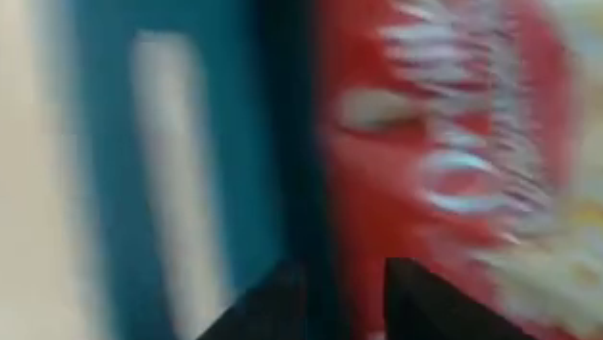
Question: What is the true 3D distance from the red snack packet at x=529, y=116 to pixel x=410, y=296?
Answer: 7.4 cm.

Question: Estimate the true distance between pixel x=367, y=0 and pixel x=523, y=31.
Answer: 3.6 cm.

Question: pixel x=561, y=112 vs pixel x=233, y=98, which is further away
Answer: Pixel x=233, y=98.

Question: Roughly how far is pixel x=233, y=98 from pixel x=561, y=112 in the actual scene?
Answer: 10.3 cm.

Question: Camera-wise, pixel x=410, y=296 or pixel x=367, y=0, which is closer?
Answer: Pixel x=410, y=296.

Question: Estimate how far from the lens the red snack packet at x=529, y=116 is.
Answer: 14.5 cm.

